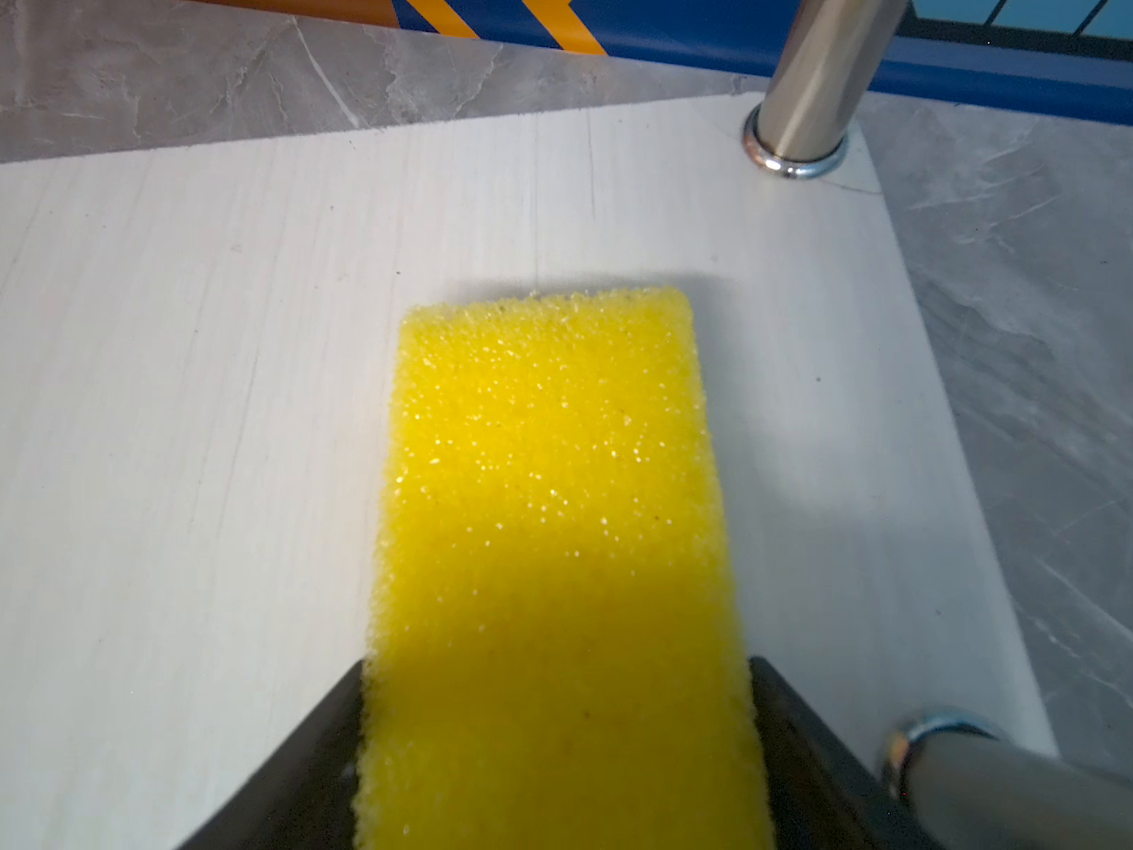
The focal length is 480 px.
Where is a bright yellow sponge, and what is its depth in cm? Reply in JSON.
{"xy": [556, 724], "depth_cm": 7.8}
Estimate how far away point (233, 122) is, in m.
0.262
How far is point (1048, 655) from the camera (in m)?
0.153
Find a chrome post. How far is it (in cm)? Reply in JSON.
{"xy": [840, 30], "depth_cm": 11.3}
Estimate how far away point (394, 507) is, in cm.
9.4
